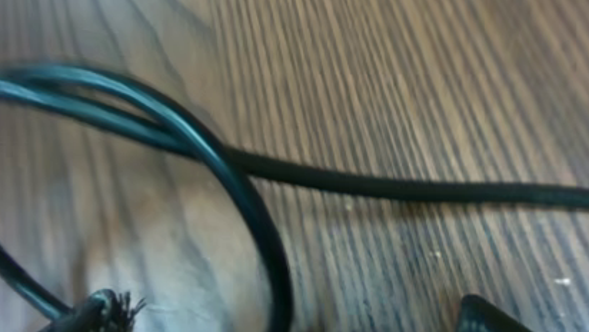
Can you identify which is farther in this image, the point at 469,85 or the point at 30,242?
the point at 30,242

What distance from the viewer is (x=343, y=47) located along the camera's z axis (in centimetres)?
14.0

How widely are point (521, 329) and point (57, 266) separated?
4.98 inches

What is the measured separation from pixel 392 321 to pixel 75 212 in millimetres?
101

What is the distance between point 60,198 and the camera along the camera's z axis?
5.91 inches

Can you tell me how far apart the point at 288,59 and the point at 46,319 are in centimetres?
10.5

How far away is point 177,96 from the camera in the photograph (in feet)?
0.497

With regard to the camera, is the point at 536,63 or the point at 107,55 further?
the point at 107,55

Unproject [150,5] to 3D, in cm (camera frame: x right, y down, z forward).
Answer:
(-5.4, -6.0, 17.0)

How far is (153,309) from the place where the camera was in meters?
0.128

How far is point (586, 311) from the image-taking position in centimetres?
10.0

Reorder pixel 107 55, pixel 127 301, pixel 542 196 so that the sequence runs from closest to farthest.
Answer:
pixel 542 196 → pixel 127 301 → pixel 107 55

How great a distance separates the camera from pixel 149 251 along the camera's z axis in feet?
0.441

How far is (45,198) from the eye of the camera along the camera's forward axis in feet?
0.499

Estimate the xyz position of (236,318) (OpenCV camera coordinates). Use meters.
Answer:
(-0.015, 0.039, 0.121)

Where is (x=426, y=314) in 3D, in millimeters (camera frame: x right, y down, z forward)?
(31, 34, 109)

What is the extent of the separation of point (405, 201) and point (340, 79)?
4.2 cm

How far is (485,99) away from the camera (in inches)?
4.82

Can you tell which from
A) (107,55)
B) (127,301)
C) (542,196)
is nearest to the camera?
(542,196)

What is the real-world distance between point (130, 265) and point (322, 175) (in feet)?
0.202

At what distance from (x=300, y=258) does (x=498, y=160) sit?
2.20 inches

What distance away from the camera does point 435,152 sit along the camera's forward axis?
0.398 ft

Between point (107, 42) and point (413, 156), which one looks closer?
point (413, 156)
